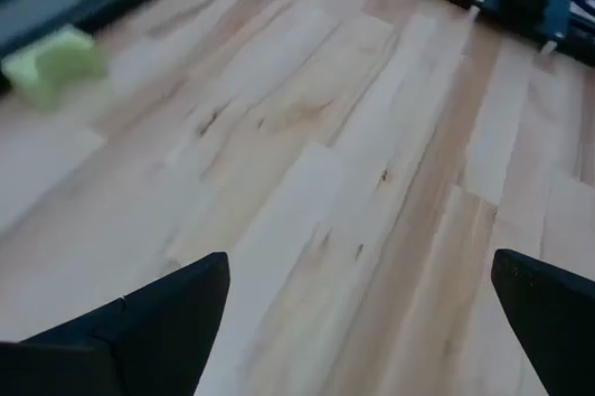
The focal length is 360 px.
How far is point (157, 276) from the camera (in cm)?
23.8
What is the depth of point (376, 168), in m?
0.319
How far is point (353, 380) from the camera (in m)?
0.228
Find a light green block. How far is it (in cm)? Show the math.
Location: (62, 59)
Edges: (18, 90), (94, 41)
Span in the image = sqrt((94 - 18)^2 + (90 - 41)^2) = 90 px
Real span ≈ 6.8 cm
Depth = focal length * real span / span in the image = 360 * 6.8 / 90 = 27.2 cm
